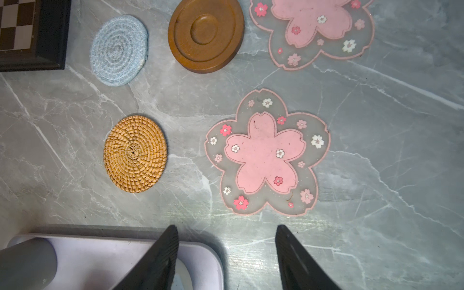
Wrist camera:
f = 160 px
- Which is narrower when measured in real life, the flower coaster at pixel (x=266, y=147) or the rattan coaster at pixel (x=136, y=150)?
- The rattan coaster
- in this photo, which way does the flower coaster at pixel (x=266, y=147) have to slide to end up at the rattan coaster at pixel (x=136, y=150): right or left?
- Left
